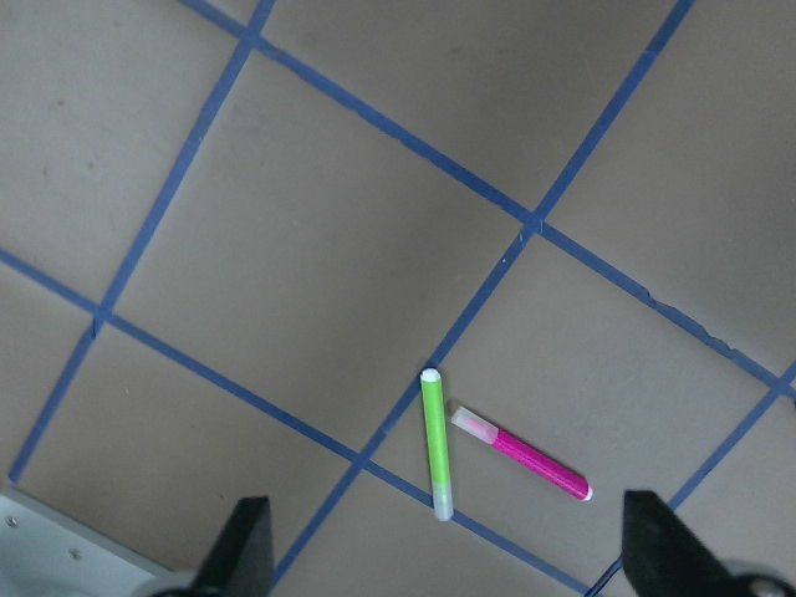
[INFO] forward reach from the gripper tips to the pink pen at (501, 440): 294 mm.
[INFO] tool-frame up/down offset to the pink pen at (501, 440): Down: 89 mm.
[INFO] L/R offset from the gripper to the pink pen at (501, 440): Right: 68 mm.
